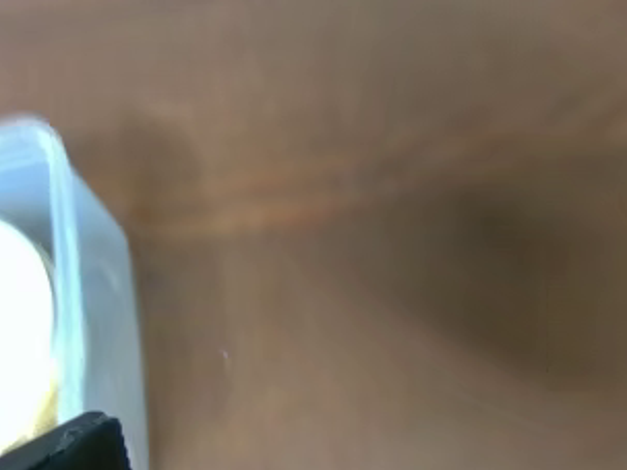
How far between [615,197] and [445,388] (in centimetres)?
14.4

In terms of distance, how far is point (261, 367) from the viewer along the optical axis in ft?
1.187

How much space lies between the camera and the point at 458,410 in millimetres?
330

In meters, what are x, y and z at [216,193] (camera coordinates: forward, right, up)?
(0.414, -0.056, 0.025)

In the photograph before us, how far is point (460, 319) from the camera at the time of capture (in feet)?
1.147

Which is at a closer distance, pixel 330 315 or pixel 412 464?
pixel 412 464

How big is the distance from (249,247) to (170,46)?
0.544 ft

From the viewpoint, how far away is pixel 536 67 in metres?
0.406

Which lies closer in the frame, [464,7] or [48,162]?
[48,162]

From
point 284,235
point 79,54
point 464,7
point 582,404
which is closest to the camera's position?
point 582,404

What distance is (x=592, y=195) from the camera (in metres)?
0.362

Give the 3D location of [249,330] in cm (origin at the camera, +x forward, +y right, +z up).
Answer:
(37.2, -3.3, -5.1)

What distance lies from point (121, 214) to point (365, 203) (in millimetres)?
147

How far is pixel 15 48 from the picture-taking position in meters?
0.496

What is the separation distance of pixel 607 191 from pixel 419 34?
16.1 cm

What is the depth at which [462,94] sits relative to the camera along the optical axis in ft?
1.340

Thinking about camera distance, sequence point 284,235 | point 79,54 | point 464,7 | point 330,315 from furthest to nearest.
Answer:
point 79,54, point 464,7, point 284,235, point 330,315

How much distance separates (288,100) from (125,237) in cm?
12.9

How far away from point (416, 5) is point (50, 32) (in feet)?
0.843

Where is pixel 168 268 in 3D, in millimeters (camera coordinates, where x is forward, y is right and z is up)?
(399, -80, -19)

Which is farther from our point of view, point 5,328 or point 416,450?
point 5,328

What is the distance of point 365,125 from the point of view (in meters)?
0.413

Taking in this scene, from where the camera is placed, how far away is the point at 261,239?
39.4 centimetres
